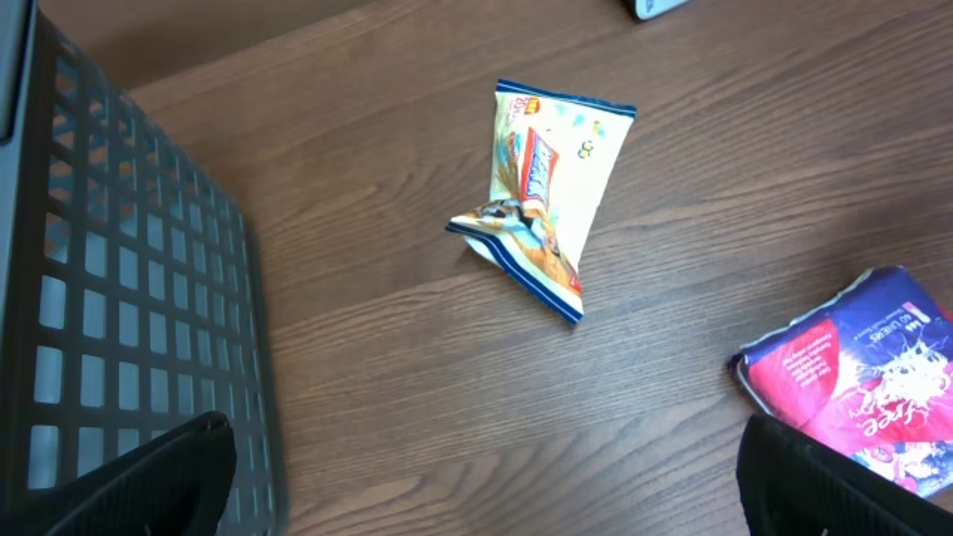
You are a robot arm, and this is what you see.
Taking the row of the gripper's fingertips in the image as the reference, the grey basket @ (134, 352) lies above it.
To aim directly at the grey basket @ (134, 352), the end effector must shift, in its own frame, down.
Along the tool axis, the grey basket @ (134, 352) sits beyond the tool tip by 15.3 centimeters.
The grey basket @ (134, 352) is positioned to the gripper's left.
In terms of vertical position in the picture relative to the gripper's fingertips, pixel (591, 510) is further down.
